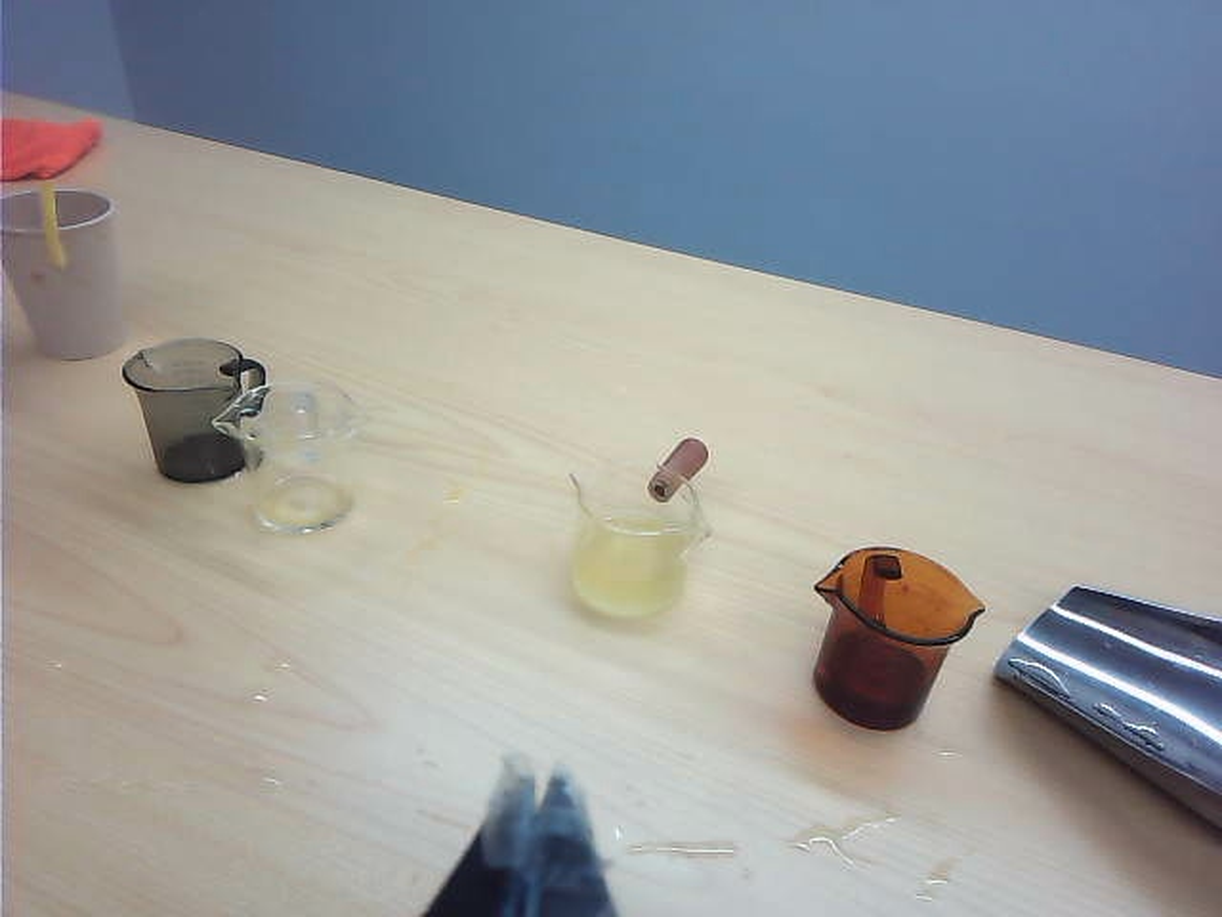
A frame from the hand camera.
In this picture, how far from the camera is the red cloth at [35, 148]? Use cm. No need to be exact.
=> Somewhere near 84 cm.
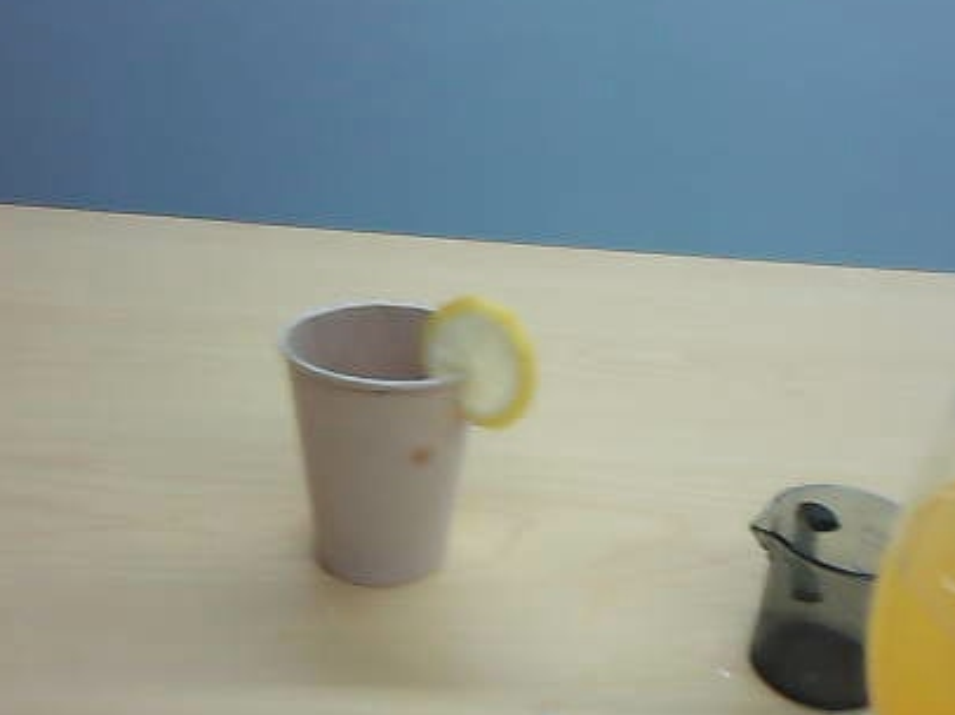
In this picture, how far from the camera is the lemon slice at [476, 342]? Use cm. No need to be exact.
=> Somewhere near 37 cm.
